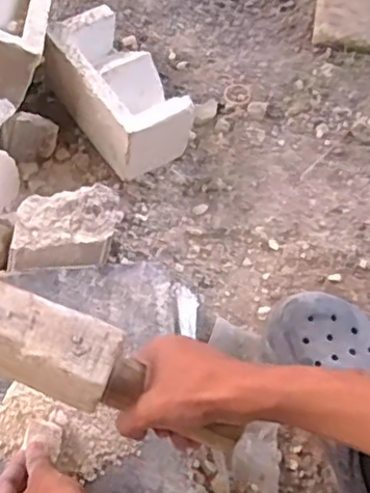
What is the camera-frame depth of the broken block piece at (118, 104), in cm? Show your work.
Edges: (57, 22), (173, 162)
Real span across the line of sight ≈ 23.4 cm
Apparent span = sqrt((173 - 57)^2 + (162 - 22)^2) = 182 px
Focal length ≈ 640 px
Distance = focal length * real span / apparent span = 640 * 23.4 / 182 = 82.3 cm
